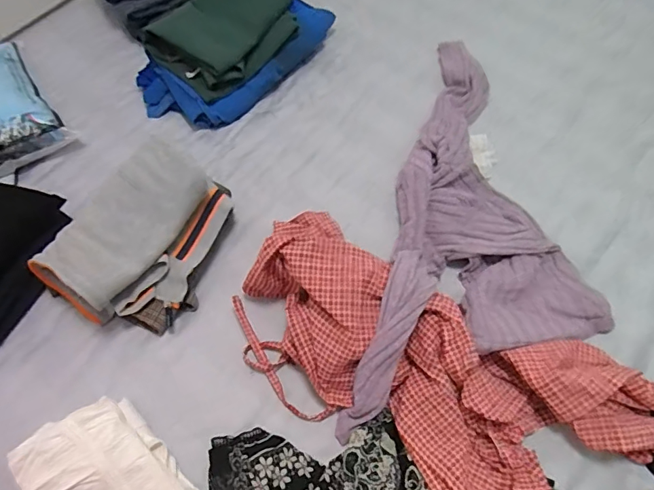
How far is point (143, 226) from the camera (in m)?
0.66
